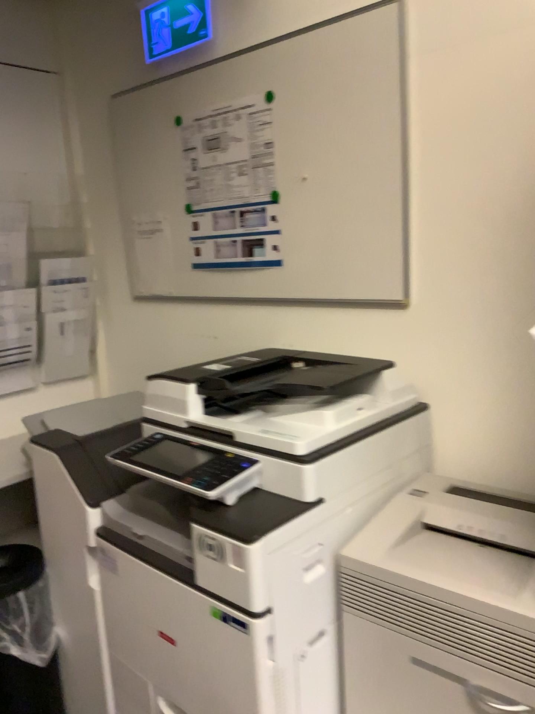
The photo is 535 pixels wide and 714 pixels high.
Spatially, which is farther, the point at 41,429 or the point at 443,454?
the point at 41,429

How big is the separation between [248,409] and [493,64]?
3.20 ft

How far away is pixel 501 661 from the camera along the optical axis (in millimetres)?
1040

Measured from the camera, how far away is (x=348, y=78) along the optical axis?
61.4 inches

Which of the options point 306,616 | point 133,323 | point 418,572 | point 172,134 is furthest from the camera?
point 133,323

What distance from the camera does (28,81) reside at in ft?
7.51

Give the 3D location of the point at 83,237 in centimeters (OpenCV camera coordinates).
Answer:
(-76, -46, 246)

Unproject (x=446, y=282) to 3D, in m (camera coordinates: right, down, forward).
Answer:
(0.45, -0.17, 1.50)

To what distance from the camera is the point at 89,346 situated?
2506 millimetres

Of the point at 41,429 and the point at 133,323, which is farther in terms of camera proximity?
the point at 133,323

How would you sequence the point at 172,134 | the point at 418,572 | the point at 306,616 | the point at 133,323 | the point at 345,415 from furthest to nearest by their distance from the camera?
the point at 133,323 > the point at 172,134 > the point at 345,415 > the point at 306,616 > the point at 418,572

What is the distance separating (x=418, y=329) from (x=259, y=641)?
0.85 meters

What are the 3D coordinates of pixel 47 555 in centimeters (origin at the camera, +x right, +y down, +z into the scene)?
(-65, 61, 177)

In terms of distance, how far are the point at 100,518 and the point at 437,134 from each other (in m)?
1.27

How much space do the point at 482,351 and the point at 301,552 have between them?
2.24 ft

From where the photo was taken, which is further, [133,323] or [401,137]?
[133,323]

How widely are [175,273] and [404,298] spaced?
2.95 ft

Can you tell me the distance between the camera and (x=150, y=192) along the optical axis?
2.15 metres

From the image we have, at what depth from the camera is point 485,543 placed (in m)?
1.25

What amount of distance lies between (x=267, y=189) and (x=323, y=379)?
65cm

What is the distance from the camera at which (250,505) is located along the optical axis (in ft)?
3.99

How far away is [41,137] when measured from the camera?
7.68 ft

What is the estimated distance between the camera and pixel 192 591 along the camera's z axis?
48.8 inches
